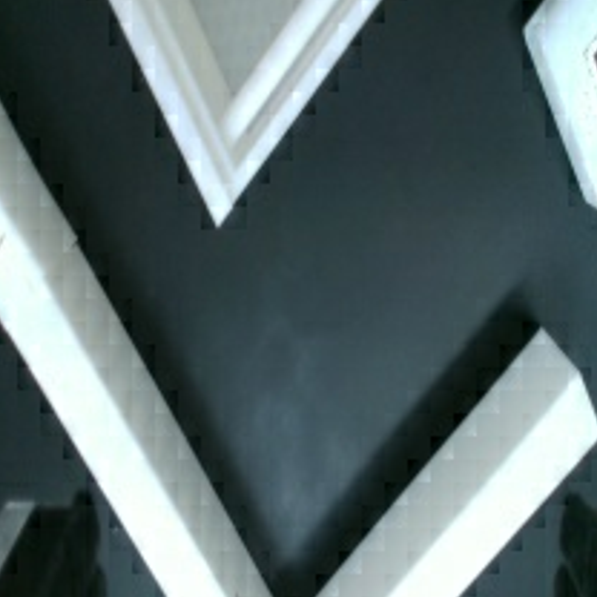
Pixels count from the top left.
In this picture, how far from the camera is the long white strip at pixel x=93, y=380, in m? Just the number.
0.180
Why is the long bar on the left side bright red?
The long bar on the left isn't red; it is white.
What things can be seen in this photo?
White bars, white angular pieces, a dark surface
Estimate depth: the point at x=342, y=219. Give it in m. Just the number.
0.201
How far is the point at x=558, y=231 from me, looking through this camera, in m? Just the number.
0.206
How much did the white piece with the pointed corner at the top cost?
Can't tell from the photo
